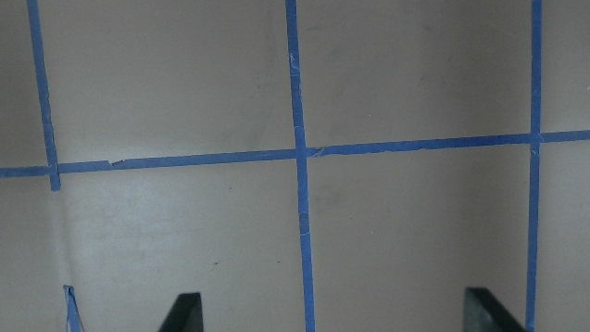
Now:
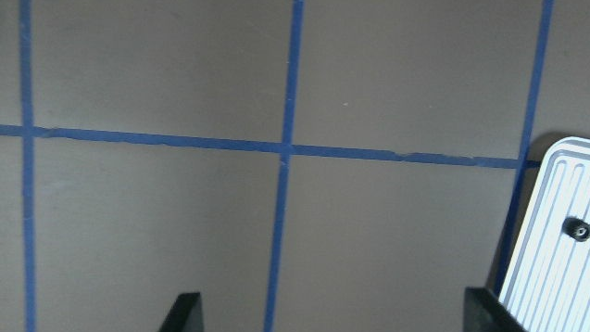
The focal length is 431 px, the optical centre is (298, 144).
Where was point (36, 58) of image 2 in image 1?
[306, 86]
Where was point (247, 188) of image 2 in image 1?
[502, 180]
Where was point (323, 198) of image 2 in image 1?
[573, 181]
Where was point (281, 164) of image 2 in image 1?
[532, 154]
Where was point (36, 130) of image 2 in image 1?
[308, 150]
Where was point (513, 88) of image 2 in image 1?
out of view
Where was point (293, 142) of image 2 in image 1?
[542, 131]
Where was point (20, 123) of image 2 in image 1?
[294, 146]
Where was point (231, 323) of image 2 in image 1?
hidden
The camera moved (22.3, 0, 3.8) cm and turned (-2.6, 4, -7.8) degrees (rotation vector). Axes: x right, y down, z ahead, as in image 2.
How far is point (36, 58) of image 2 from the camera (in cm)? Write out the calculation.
Same point in image 1: (306, 86)
Lens distortion: small
With the camera's turn undone = (306, 86) rotated by (2.6, -4, 7.8) degrees = (285, 66)
Disparity in x = 285 − 36 = 249 px
Pixels from centre = 285 − 298 = -13 px
Depth = (focal length × move right − pixels from centre × move ahead) ÷ disparity = (431 × 22.3 − (-13) × 3.8) ÷ 249 = (9611.3 − (-49.4)) ÷ 249 = 9660.7 ÷ 249 = 38.8 cm
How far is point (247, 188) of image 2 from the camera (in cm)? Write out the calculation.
Same point in image 1: (502, 180)
Lens distortion: small
With the camera's turn undone = (502, 180) rotated by (2.6, -4, 7.8) degrees = (460, 184)
Disparity in x = 460 − 247 = 213 px
Pixels from centre = 460 − 298 = 162 px
Depth = (focal length × move right − pixels from centre × move ahead) ÷ disparity = (431 × 22.3 − 162 × 3.8) ÷ 213 = (9611.3 − 615.6) ÷ 213 = 8995.7 ÷ 213 = 42.2 cm
